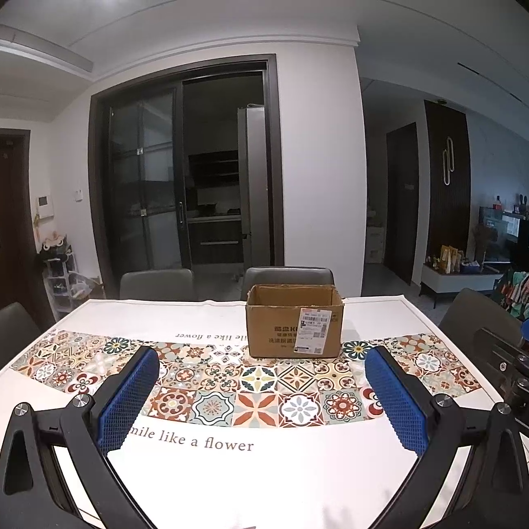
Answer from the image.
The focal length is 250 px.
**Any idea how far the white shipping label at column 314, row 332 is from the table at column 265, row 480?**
About 35.8 centimeters.

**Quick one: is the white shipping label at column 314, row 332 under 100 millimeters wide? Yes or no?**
Yes.

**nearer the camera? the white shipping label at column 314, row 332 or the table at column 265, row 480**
The table.

